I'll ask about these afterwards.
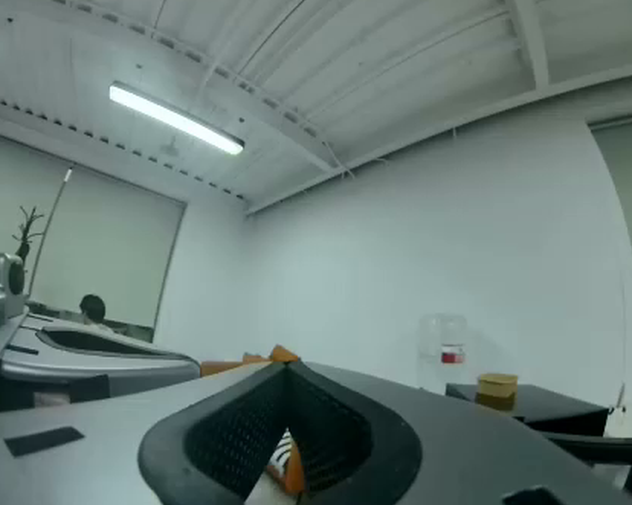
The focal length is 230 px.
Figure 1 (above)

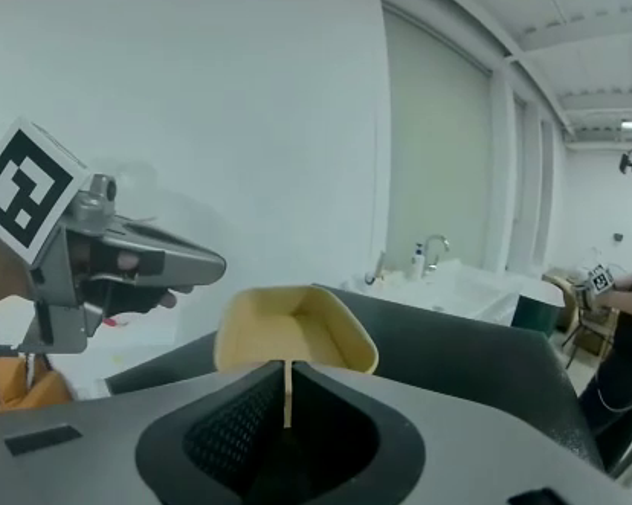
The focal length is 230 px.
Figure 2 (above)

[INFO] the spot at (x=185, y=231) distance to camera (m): 0.74
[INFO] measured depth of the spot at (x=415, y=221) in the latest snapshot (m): 1.42
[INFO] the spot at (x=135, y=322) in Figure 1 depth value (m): 2.42
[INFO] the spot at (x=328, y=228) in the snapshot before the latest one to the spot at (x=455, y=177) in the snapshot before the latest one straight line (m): 1.22
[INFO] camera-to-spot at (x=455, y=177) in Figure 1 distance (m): 1.51
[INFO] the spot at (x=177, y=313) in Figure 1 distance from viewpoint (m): 2.73
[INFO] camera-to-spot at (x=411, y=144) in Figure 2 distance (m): 1.28
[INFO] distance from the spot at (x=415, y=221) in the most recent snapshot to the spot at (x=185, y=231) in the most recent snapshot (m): 1.30
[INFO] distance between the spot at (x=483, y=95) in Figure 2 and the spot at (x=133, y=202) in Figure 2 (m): 2.65
